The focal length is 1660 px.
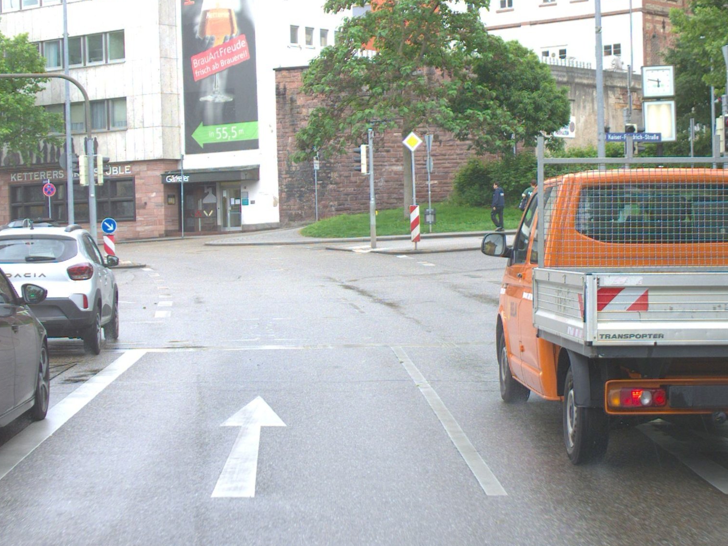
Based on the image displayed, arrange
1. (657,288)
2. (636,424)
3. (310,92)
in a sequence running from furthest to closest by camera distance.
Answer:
(310,92) > (657,288) > (636,424)

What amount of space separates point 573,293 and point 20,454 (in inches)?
152

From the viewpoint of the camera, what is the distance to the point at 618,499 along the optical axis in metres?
9.49

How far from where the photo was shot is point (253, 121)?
78.8 meters

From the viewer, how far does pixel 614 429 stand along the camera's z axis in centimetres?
972

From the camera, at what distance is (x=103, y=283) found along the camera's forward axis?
18476mm

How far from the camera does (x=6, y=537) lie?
333 inches

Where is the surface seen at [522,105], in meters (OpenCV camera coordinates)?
(6.19, -6.47, 64.55)

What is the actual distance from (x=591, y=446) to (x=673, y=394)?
1003 millimetres

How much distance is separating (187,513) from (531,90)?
56582mm

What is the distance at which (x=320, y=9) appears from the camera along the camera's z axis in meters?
78.6

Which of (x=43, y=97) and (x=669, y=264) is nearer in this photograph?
(x=669, y=264)

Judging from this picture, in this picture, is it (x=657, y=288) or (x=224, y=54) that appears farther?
(x=224, y=54)

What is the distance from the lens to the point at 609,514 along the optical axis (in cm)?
906

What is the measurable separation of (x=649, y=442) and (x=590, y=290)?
102 cm

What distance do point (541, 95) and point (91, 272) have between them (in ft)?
155

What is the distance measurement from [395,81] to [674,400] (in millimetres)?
55449

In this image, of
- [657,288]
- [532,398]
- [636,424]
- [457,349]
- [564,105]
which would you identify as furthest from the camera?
[564,105]

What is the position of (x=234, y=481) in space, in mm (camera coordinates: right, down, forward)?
(-795, 1269, 10118)

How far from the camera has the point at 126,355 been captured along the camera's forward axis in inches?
739

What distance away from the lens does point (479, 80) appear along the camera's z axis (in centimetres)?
6190

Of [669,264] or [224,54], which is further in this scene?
[224,54]

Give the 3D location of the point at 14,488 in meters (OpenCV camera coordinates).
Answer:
(-2.03, 1.24, 9.58)
